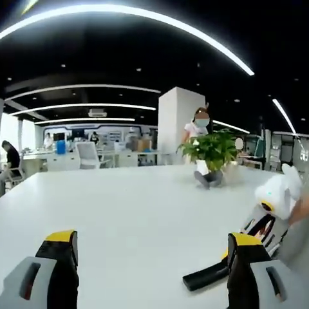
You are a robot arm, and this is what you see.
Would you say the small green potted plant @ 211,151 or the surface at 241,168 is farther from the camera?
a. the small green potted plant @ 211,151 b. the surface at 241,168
b
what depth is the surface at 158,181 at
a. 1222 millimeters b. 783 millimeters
b
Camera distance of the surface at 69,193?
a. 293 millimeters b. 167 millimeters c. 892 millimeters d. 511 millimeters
d
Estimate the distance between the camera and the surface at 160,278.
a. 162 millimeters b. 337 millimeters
a
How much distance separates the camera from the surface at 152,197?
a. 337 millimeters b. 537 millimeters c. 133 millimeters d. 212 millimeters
b
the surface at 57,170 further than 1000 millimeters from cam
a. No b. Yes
b
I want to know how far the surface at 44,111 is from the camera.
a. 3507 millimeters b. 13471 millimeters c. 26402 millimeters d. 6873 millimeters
a
